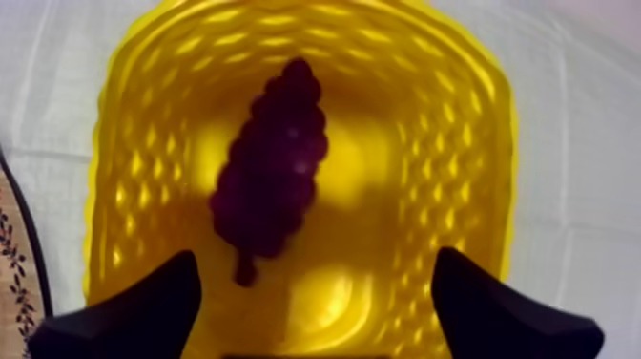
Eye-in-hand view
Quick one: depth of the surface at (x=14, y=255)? It's roughly 7.5 inches from the lens.
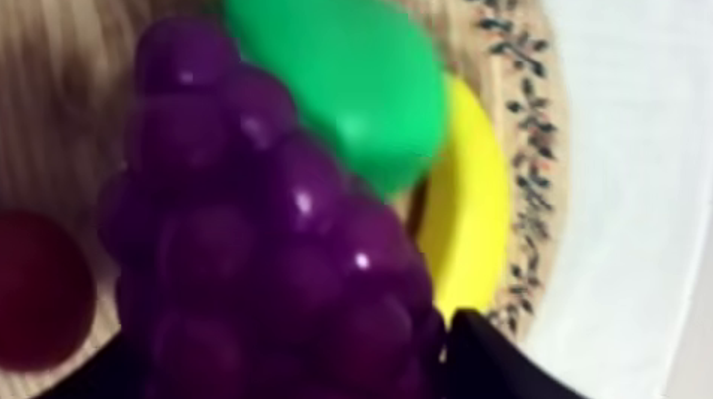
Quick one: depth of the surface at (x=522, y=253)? It's roughly 9.0 inches from the lens.
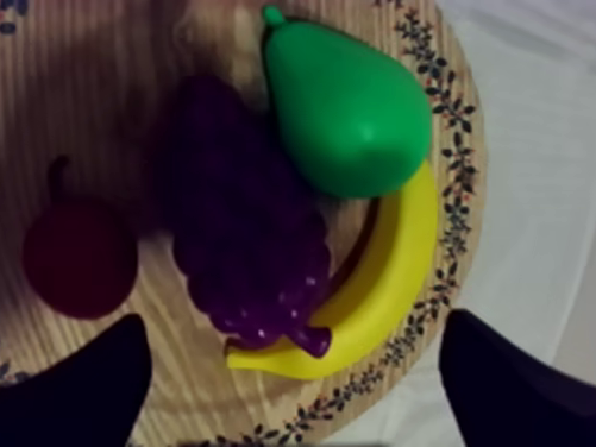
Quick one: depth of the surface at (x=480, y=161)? It's roughly 9.4 inches from the lens.
